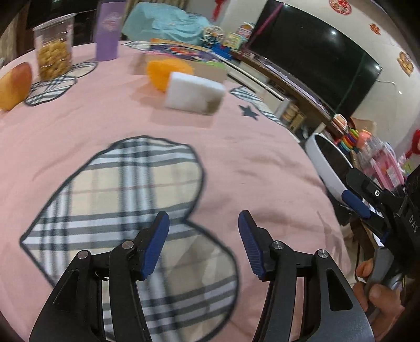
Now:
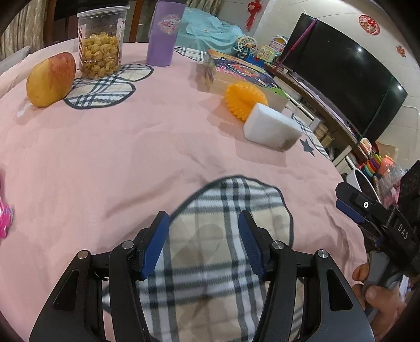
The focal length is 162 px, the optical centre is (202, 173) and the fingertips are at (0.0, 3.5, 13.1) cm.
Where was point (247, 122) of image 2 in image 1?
[167, 92]
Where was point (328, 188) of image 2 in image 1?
[272, 149]
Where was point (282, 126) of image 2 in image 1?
[198, 88]
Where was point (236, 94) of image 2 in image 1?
[155, 69]
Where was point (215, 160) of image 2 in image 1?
[124, 126]
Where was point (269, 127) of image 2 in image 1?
[186, 91]
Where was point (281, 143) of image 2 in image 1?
[204, 106]
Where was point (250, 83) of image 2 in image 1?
[179, 59]
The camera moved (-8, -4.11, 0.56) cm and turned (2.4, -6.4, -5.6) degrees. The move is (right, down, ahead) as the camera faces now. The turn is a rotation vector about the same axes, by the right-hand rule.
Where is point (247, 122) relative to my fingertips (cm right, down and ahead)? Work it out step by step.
Match in image 1: (167, 92)
Lens distortion: too large to triangulate
Estimated depth ~ 21.3 cm
Right of the camera ~ 6.3 cm
Down from the camera ~ -7.0 cm
Offset = (right, down, depth) - fingertips = (6.3, -7.0, 21.3) - (0.0, 3.5, 13.1) = (6.3, -10.5, 8.2) cm
Is that point where the fingertips would close? no
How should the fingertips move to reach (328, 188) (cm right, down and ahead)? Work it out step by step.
Match in image 1: (272, 149)
Lens distortion: too large to triangulate
Estimated depth ~ 21.7 cm
Right of the camera ~ 22.0 cm
Down from the camera ~ 2.6 cm
Offset = (right, down, depth) - fingertips = (22.0, 2.6, 21.7) - (0.0, 3.5, 13.1) = (22.0, -0.9, 8.6) cm
Is that point where the fingertips would close? no
